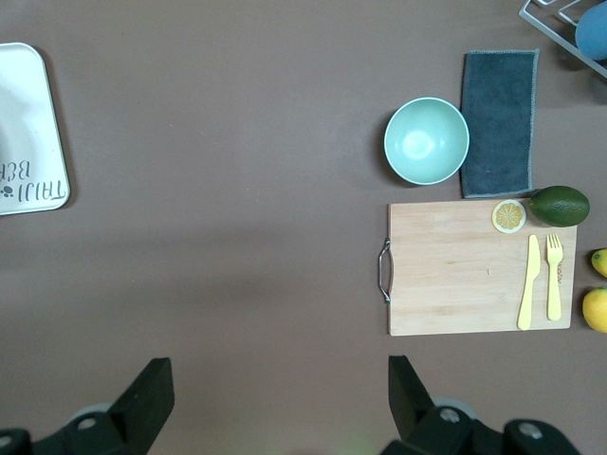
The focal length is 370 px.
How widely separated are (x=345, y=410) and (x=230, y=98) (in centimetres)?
59.5

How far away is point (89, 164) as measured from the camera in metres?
0.61

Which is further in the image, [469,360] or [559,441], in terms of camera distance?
[469,360]

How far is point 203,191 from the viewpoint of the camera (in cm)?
62.1

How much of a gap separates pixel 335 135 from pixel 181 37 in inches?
11.52

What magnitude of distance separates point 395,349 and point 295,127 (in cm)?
43.1

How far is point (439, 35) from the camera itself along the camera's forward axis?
591mm

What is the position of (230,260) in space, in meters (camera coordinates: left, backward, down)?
(0.130, -0.639, 0.054)

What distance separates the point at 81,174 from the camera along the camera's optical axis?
2.014ft

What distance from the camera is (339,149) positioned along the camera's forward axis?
61.5 cm

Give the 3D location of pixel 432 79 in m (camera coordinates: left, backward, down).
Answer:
(-0.210, -0.600, -0.247)

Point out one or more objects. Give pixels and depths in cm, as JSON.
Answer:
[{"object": "chopping board", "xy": [479, 268], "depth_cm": 63.9}]

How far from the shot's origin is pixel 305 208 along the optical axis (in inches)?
24.74

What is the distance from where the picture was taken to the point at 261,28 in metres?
0.58

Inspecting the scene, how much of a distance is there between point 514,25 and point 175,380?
2.766ft

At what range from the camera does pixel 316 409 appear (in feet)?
2.24

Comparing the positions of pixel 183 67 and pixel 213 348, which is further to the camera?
pixel 213 348
